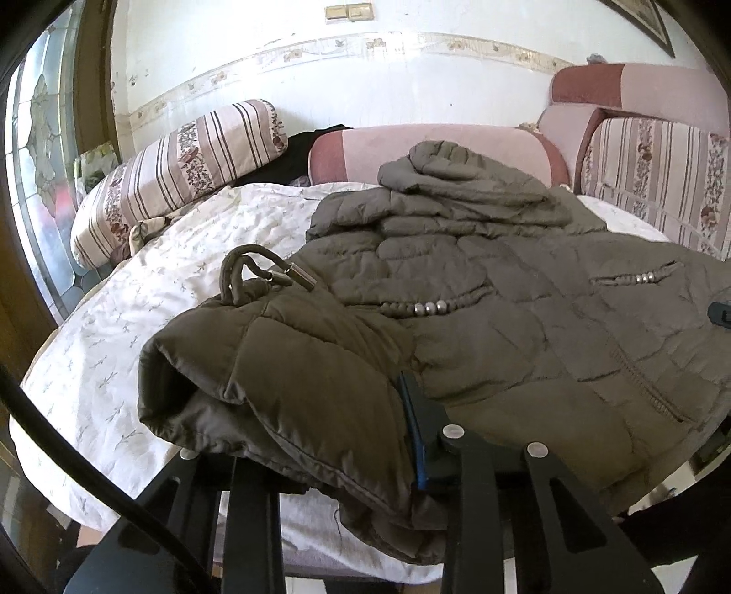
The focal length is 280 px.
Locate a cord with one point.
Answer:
[256,270]

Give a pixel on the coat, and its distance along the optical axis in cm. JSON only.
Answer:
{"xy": [526, 320], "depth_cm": 18.0}

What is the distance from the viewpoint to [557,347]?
0.508ft

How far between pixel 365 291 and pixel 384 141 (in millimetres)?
598

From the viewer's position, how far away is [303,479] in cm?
6.5

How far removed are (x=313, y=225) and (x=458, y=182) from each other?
21.3 centimetres

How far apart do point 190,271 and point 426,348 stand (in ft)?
1.247

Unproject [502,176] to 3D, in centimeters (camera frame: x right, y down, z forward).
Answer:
(22.3, -21.3, 38.1)

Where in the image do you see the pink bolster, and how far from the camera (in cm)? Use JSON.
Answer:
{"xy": [381, 148], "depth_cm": 64.9}

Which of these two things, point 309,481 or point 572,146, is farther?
point 572,146

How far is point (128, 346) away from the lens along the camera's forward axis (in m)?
0.234

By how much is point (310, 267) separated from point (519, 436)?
230mm

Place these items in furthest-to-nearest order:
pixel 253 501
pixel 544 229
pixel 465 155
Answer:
pixel 465 155 → pixel 544 229 → pixel 253 501

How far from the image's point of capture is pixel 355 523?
7.5cm

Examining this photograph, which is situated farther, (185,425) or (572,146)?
(572,146)

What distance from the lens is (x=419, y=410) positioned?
8.9cm

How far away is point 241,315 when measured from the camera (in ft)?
0.297

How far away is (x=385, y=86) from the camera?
0.753 meters

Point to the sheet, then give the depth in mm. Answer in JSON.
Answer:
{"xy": [151, 293], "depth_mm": 338}

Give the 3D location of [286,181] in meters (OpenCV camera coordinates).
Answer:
(-0.221, -0.360, 0.725)

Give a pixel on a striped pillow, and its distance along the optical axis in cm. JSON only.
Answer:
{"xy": [183, 169], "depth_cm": 56.2}

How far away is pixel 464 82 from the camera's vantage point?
72.8 centimetres
